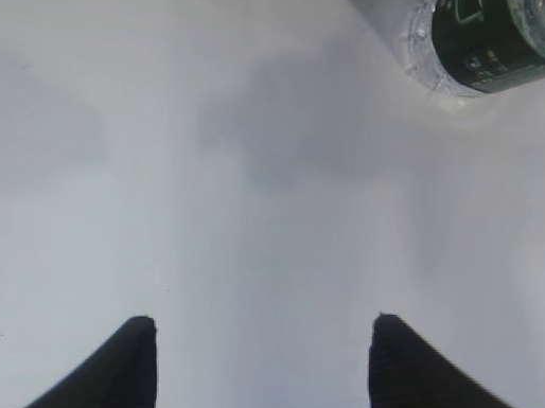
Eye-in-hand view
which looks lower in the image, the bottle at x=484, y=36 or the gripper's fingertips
the gripper's fingertips

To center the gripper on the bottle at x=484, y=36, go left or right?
right

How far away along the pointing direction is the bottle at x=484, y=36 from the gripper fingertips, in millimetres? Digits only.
111

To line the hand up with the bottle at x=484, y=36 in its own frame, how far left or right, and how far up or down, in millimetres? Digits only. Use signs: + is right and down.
84, -65

